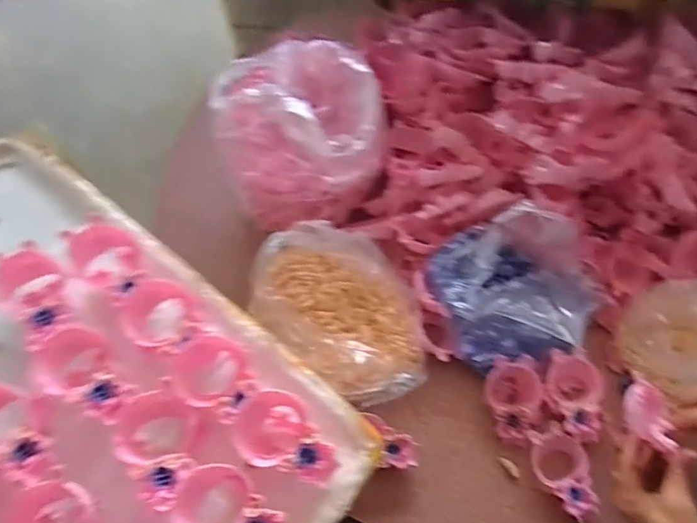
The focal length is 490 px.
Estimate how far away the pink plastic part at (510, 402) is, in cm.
56.1
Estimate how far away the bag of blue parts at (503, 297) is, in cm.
57.3
